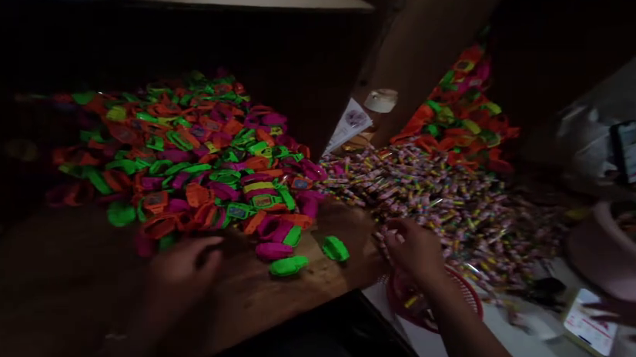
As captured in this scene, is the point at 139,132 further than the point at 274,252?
Yes

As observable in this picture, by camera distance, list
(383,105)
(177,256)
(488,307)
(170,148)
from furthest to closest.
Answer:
(383,105) > (170,148) > (488,307) > (177,256)

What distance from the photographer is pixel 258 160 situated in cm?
51.5

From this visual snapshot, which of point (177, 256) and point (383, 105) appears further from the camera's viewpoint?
point (383, 105)

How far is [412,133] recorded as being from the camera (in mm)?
675

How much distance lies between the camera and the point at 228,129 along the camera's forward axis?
540 mm

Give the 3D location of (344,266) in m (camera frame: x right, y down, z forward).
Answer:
(0.045, 0.200, 0.398)

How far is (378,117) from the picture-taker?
2.215 ft

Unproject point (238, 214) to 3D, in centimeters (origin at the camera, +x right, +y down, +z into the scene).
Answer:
(-14.0, 8.3, 40.2)

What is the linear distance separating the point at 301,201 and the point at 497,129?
26.97 inches

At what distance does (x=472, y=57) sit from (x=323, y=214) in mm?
792

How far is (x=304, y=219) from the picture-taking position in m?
0.44

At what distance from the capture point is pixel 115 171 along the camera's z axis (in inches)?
15.57

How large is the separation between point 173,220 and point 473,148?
30.92 inches

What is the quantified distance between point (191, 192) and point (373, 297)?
1.230 feet

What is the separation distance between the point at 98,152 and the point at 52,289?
0.31 meters

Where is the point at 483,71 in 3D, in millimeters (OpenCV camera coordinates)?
(487, -417, 889)

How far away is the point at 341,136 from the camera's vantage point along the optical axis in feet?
2.05

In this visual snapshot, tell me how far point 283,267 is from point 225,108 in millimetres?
477

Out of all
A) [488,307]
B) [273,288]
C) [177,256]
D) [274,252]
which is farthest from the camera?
[488,307]

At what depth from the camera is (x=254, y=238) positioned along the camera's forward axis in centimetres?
39.7

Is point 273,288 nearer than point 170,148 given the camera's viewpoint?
Yes

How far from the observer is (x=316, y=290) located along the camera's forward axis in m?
0.35
